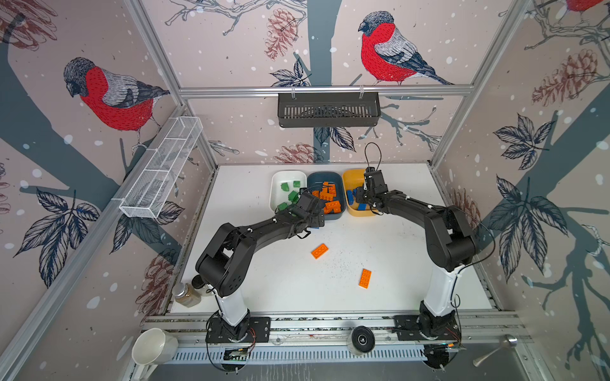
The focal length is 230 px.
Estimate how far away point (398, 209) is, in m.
0.685
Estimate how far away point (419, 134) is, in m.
1.146
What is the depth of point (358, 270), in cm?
87.4
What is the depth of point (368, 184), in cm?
81.8
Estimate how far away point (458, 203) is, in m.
1.065
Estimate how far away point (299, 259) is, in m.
0.903
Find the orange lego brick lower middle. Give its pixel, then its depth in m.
(335, 205), 1.041 m
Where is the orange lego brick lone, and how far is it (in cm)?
(366, 275), 85.6 cm
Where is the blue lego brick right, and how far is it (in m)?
(350, 203), 1.054 m
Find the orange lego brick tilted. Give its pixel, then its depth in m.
(321, 249), 0.920 m
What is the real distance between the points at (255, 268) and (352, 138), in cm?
75.6
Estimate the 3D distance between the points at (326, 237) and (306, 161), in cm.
47.4
